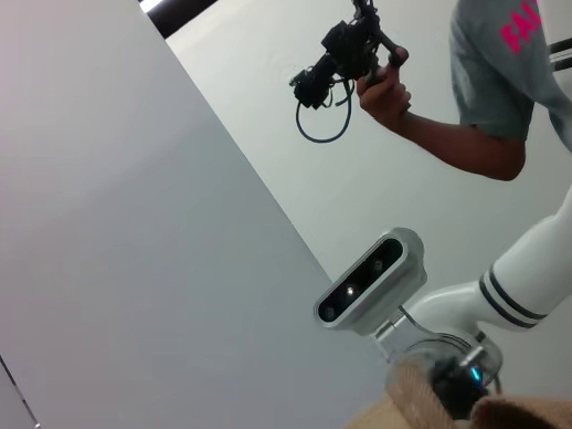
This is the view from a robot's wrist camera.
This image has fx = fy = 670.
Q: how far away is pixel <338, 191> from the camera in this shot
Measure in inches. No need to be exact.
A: Roughly 98 inches from the viewpoint.
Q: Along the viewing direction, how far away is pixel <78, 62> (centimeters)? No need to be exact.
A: Around 92 centimeters.
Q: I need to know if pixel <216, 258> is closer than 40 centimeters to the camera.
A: no
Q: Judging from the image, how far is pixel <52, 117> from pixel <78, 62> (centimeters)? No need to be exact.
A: Straight line: 8 centimeters.
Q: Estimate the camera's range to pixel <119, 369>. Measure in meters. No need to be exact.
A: It's roughly 0.86 meters from the lens.
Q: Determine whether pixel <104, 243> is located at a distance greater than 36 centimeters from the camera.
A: yes
